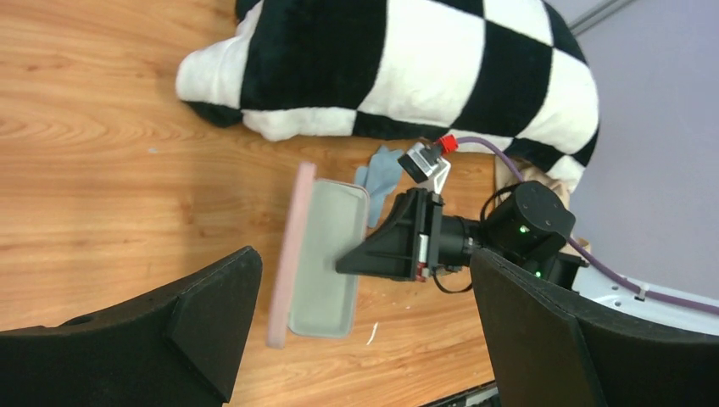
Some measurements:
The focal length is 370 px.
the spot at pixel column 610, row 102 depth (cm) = 80.9
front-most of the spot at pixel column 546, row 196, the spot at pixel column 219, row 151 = spot at pixel column 546, row 196
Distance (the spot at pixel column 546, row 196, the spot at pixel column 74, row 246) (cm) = 47.4
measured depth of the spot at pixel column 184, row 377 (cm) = 8.8
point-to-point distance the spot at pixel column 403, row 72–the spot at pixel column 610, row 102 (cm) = 63.2
